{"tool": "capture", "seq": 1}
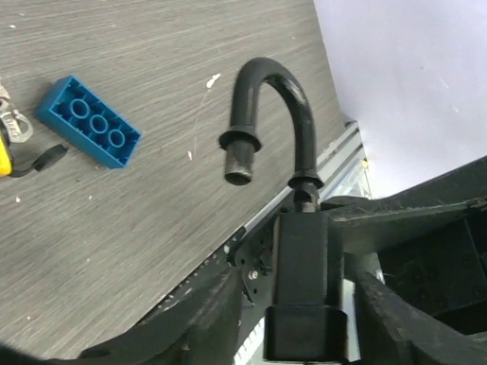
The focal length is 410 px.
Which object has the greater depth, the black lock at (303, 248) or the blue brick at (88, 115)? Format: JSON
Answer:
{"result": "blue brick"}
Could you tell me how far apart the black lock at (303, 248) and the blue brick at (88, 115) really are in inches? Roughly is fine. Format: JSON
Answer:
{"result_in": 9}
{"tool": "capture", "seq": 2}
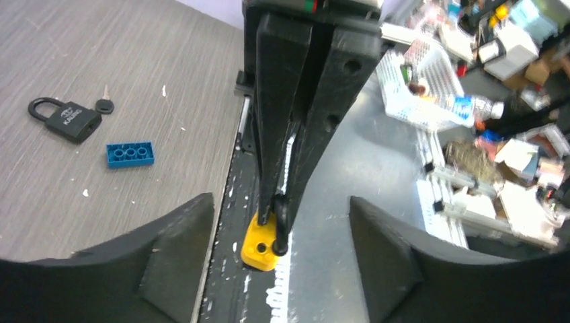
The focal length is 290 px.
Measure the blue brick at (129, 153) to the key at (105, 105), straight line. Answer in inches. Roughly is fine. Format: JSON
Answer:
{"result_in": 4}
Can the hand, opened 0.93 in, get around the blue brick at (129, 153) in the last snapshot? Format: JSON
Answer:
{"result": false}
